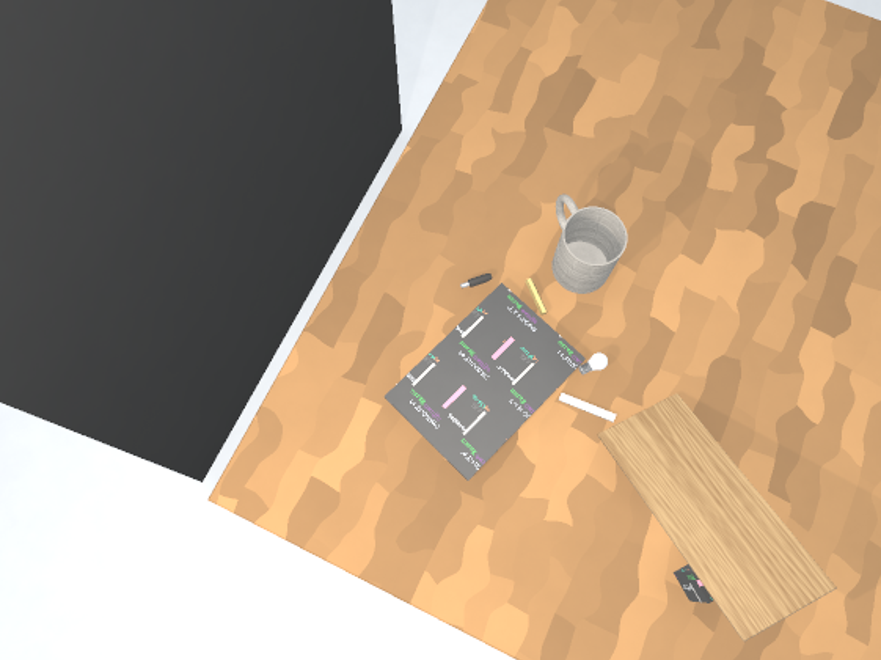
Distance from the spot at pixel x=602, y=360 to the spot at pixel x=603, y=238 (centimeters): 15.2
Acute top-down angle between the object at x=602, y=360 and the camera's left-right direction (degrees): 27
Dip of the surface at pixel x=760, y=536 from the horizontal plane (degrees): 21
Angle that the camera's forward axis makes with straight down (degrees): 18
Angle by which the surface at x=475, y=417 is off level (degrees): 0
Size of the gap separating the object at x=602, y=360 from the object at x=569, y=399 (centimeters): 2.9
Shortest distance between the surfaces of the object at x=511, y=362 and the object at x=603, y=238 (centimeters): 5.2
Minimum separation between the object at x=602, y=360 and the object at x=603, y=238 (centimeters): 8.0
